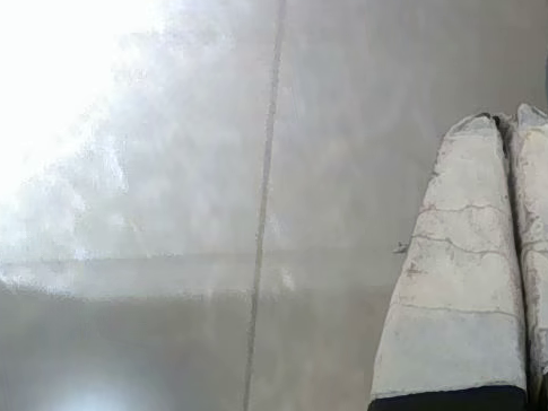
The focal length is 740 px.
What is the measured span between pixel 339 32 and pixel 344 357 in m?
0.802

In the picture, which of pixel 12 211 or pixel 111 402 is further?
pixel 12 211

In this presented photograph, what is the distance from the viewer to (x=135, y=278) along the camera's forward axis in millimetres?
1154

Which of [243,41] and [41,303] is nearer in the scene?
[41,303]

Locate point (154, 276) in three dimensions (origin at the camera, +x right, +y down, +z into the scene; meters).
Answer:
(-0.168, 0.103, 1.154)

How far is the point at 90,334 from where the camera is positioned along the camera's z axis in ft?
3.581

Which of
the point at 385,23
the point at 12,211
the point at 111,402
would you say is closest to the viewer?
the point at 111,402

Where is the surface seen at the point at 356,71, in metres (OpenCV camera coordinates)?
(0.169, -0.271, 1.471)

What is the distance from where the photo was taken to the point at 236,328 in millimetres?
1073

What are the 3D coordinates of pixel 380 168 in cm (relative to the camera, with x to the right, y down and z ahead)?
(18.7, -6.5, 126.9)

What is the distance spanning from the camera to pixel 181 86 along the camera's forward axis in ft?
4.837

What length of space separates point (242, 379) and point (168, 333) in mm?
133

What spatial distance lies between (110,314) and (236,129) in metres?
0.425

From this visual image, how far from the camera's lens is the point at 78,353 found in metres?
1.073

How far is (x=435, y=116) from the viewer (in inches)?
52.55

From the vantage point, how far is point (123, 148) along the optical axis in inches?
53.59

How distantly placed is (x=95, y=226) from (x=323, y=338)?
422 mm

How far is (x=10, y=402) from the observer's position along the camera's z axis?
1.033 m

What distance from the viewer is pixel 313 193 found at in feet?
4.082

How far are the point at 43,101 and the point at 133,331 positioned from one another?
58.2 cm

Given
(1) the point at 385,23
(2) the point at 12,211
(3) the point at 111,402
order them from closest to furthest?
1. (3) the point at 111,402
2. (2) the point at 12,211
3. (1) the point at 385,23

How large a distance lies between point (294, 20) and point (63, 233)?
683 mm
